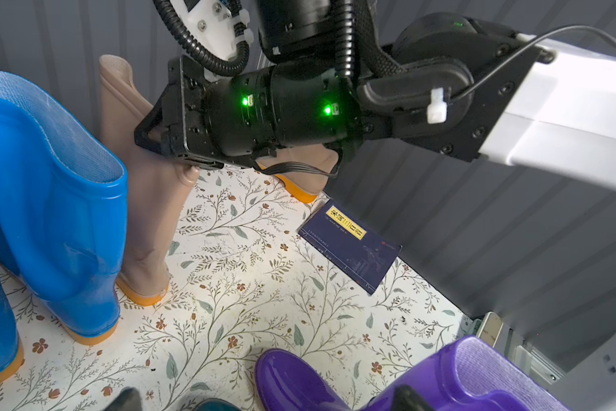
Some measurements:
From the camera's view, to catch the wall-side beige boot seen at (163,180) before it topples sideways into the bright blue rain boot seen at (54,178), put the support on its right or left side?

left

If grasping right here misses the wall-side beige boot seen at (163,180), should the retry be further to the right or left in the camera view?

left

Panning which way, left or right, would be a mistake if you want the bright blue rain boot seen at (54,178) centred in the shot?

right

